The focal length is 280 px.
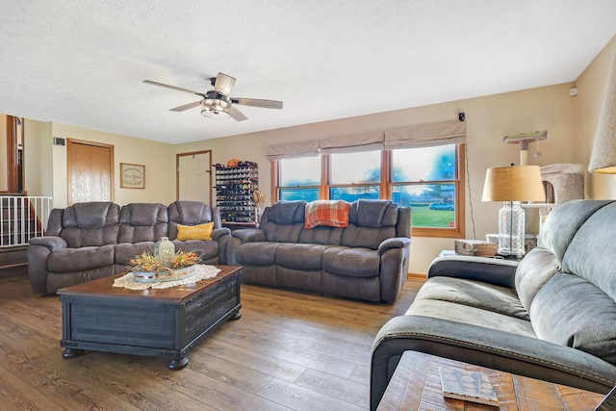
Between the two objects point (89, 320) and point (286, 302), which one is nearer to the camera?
point (89, 320)

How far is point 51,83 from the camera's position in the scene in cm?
308

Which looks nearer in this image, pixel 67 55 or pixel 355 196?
pixel 67 55

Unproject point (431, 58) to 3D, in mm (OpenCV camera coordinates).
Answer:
(1140, -1357, 2580)

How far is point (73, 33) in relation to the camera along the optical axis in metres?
2.18

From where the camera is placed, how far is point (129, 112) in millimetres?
4059

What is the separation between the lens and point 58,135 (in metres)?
4.55

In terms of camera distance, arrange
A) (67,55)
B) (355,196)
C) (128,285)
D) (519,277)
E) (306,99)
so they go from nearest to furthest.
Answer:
(519,277) < (128,285) < (67,55) < (306,99) < (355,196)

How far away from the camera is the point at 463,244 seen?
2.87 m

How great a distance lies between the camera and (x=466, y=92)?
3436 mm

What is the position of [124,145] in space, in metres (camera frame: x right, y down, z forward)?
(-3.56, -1.16, 5.44)

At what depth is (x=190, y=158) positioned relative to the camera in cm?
613

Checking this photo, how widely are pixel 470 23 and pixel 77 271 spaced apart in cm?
467

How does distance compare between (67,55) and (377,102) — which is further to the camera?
(377,102)

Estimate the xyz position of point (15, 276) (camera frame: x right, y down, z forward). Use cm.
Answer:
(-426, 104, 408)

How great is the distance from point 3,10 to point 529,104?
4912 millimetres

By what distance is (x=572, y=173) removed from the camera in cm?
271

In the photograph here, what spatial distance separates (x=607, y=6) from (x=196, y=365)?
3.66 m

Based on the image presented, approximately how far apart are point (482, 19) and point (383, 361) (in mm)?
2392

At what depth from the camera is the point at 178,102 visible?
12.2ft

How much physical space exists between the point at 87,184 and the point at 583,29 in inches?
265

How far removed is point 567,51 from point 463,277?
2253mm

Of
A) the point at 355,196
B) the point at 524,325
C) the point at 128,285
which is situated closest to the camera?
the point at 524,325
